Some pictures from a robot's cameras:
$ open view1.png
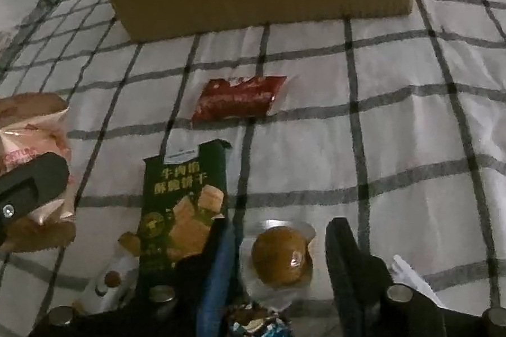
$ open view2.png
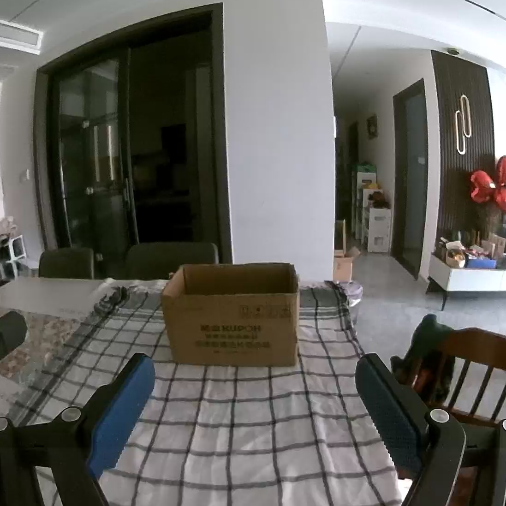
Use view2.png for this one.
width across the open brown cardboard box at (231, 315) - 9.1 inches
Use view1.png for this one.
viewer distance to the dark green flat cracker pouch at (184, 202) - 6.4 inches
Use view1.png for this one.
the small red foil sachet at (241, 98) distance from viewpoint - 7.6 inches
